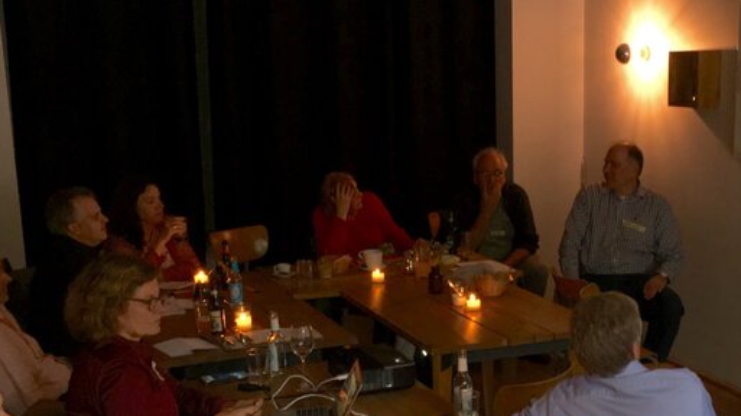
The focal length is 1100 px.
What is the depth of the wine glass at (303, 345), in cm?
406.6
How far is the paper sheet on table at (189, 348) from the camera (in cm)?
407.0
